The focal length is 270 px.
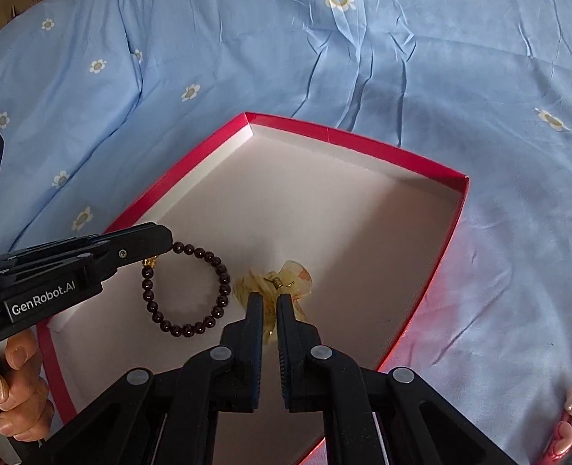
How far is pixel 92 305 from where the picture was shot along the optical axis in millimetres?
180

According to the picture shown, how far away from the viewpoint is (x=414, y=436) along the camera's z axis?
44 mm

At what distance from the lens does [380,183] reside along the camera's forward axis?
187 millimetres

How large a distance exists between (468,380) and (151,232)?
0.199 metres

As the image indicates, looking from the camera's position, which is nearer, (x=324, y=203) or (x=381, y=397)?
(x=381, y=397)

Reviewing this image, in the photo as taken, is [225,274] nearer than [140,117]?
Yes

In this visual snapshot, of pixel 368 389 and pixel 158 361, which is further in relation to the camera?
pixel 158 361

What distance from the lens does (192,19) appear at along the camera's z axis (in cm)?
40.0

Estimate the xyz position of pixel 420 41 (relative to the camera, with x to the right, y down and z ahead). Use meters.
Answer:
(0.191, -0.259, 0.265)

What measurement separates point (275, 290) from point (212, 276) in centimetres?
6.0

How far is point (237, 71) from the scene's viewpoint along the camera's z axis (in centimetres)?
40.3

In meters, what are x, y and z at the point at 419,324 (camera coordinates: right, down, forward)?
(0.071, 0.048, 0.124)

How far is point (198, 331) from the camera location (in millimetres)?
148

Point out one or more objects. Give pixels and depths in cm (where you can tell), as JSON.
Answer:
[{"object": "translucent yellow hair clip", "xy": [287, 275], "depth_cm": 13.6}, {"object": "red-rimmed box", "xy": [357, 140], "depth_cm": 18.8}, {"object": "dark bead bracelet", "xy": [190, 288]}, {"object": "blue floral bedsheet", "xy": [412, 52], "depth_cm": 27.6}]

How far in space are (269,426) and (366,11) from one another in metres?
0.460

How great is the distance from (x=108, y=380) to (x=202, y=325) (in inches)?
3.44

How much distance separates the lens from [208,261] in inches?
7.07

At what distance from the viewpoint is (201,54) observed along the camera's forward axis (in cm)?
43.5
